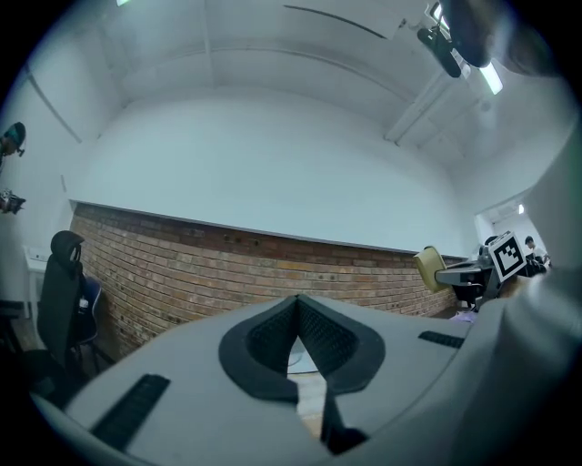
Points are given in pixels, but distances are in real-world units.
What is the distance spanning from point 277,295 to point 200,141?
127.1cm

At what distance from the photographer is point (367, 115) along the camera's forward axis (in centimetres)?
135.2

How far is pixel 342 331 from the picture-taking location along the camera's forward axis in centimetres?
6.2

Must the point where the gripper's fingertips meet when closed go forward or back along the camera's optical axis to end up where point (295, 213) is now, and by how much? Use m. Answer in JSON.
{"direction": "forward", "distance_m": 0.716}

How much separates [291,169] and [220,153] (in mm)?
530

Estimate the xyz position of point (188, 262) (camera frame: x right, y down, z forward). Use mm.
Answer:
(-681, 204, 759)

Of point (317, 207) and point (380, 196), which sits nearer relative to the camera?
point (317, 207)

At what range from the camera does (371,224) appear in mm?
921

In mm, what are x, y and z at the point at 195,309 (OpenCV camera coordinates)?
(-620, 498, 690)

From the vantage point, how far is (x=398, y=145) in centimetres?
135.1

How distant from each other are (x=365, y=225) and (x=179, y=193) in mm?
1266

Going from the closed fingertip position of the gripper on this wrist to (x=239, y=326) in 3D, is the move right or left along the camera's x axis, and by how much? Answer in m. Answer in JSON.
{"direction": "left", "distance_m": 0.037}

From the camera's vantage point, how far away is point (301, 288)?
0.85 meters

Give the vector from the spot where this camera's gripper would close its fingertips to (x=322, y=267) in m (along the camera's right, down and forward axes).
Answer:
(0.193, 0.193, 0.806)

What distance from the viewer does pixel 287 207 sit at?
2.712 ft

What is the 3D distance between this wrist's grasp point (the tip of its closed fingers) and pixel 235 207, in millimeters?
766

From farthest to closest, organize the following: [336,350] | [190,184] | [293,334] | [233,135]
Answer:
[233,135]
[190,184]
[293,334]
[336,350]

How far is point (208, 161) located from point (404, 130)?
2.13 metres

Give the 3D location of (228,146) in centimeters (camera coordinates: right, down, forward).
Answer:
(-47.6, -62.4, 86.8)

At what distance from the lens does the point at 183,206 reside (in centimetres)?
70.3

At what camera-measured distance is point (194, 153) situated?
0.80m

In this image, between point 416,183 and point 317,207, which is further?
point 416,183

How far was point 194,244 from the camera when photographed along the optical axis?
795 mm

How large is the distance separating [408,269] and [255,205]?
145.3 cm

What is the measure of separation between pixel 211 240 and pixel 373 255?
121.1 cm

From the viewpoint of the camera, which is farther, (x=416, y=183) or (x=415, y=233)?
(x=416, y=183)

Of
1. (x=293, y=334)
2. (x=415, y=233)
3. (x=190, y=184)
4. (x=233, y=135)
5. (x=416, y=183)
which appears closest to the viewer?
(x=293, y=334)
